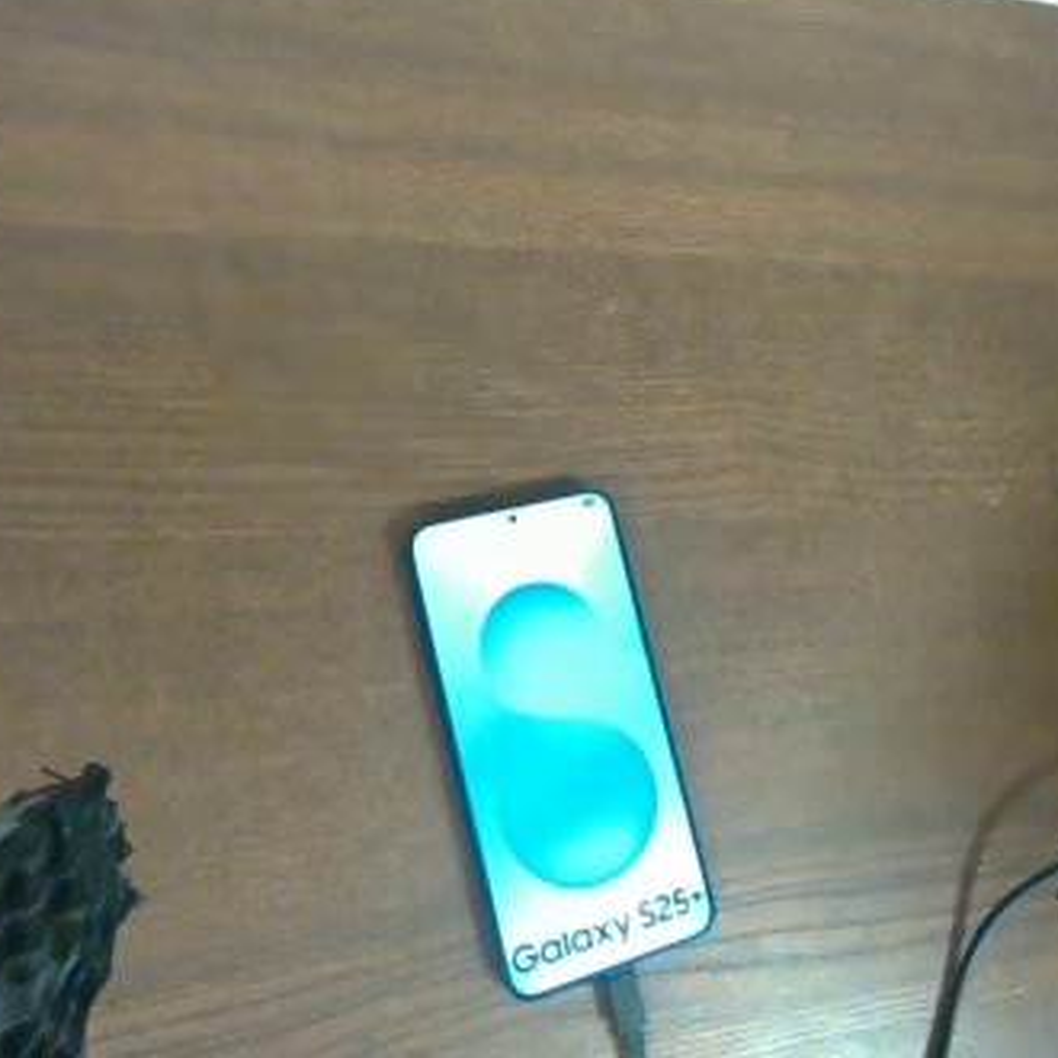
Quick check: width of the phone? Give it in cm.
About 7.4 cm
how far away is the phone from the camera in this shot
Give it in cm.
About 35.7 cm
Let me know the length of the phone. Give it in cm.
About 15.6 cm
